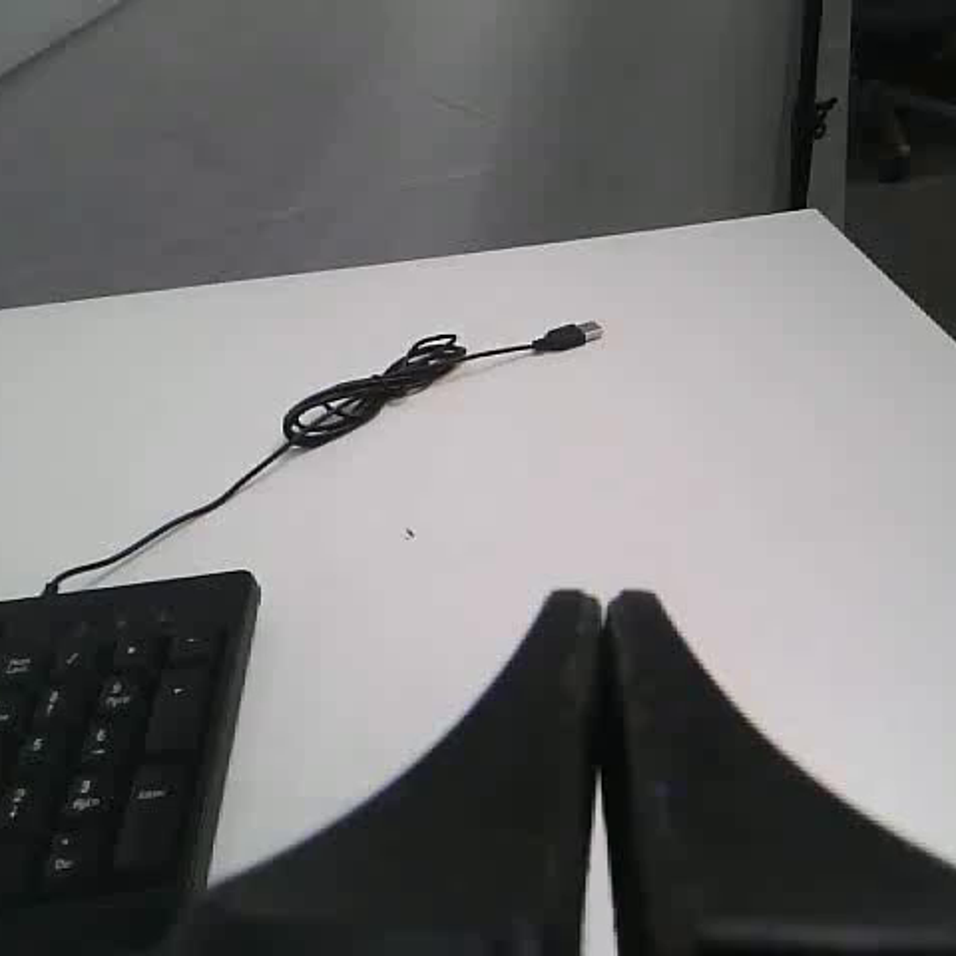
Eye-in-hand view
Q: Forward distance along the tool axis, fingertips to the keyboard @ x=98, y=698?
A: Roughly 0.18 m ahead of the tips.
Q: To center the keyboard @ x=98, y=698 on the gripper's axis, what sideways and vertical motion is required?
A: The gripper should go 0.16 m left and 0.12 m down.
